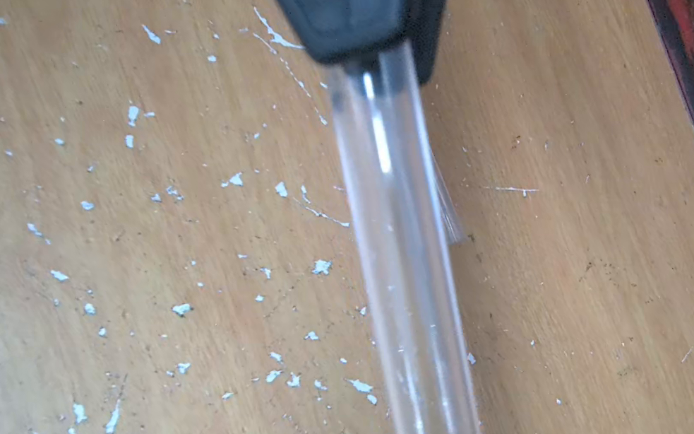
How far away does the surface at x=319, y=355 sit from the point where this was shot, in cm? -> 28.6 cm
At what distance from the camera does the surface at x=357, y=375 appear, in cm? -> 28.8 cm
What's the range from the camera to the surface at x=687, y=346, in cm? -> 39.1 cm
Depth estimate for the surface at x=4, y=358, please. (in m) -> 0.247 m
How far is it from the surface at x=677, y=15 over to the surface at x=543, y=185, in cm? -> 31.8 cm
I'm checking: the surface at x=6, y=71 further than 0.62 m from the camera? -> no
